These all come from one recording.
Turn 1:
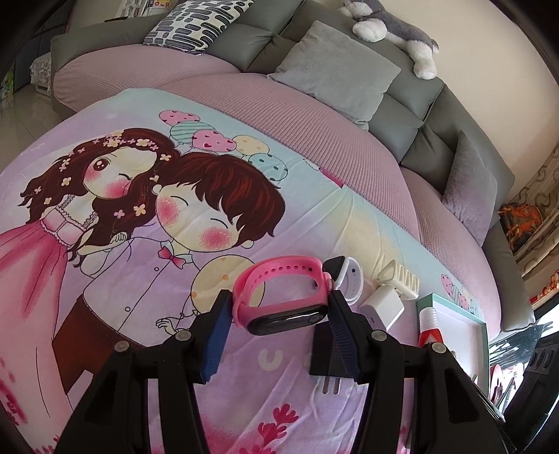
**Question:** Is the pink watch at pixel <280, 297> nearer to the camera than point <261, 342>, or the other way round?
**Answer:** point <261, 342>

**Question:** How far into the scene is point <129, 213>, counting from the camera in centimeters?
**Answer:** around 16.6 centimeters

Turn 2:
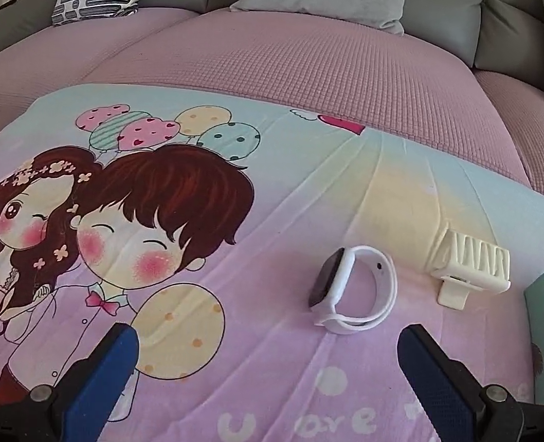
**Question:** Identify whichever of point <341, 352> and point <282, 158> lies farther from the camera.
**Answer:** point <282, 158>

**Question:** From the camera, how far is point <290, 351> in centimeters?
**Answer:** around 17.4 centimeters

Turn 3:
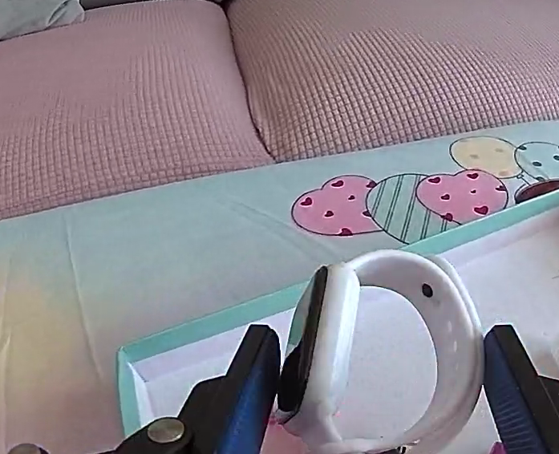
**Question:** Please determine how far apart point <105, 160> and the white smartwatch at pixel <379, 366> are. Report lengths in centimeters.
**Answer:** around 29.0 centimeters

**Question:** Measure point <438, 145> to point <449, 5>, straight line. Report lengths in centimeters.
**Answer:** around 35.5 centimeters

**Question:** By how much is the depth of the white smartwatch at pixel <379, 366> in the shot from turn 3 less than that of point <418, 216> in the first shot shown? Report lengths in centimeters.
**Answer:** 31.5 centimeters

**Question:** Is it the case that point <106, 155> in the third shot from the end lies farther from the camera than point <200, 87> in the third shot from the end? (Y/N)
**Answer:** N

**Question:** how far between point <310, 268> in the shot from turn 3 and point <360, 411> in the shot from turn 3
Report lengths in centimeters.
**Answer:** around 9.3 centimeters

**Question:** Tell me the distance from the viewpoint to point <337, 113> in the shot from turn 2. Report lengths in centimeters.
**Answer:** around 35.5 centimeters

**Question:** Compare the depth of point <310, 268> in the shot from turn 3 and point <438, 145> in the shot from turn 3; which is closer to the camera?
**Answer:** point <310, 268> in the shot from turn 3

